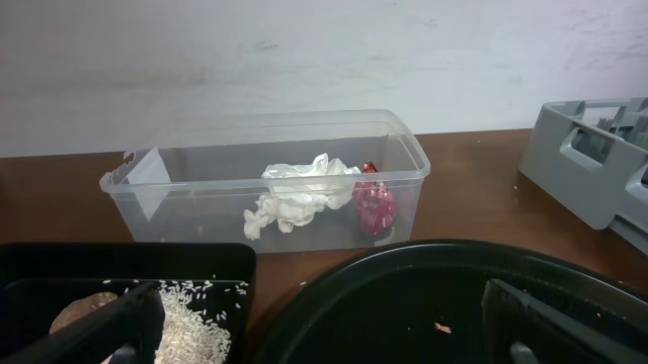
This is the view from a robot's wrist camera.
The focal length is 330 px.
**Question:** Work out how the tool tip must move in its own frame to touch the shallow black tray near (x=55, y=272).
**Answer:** 26.9 cm left, 15.0 cm down and 18.1 cm forward.

